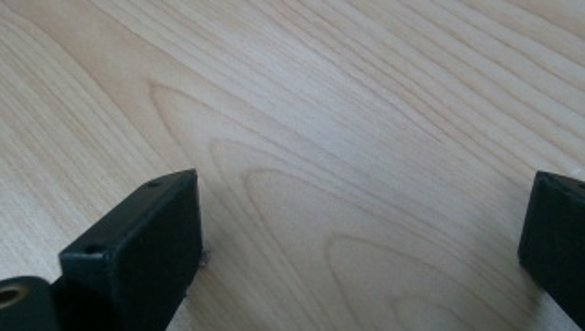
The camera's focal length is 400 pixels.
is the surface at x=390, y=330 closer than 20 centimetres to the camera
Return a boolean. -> true
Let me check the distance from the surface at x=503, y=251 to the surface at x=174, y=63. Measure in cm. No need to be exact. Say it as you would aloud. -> twelve centimetres
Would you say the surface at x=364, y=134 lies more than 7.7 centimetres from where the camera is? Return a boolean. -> true
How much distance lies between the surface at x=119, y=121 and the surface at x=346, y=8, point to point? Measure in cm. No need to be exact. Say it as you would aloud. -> nine centimetres
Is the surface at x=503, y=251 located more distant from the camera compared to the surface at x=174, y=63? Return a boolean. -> false
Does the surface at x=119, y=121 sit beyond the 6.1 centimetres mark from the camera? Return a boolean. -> true
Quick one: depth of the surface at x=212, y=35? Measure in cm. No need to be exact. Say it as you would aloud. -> fourteen centimetres
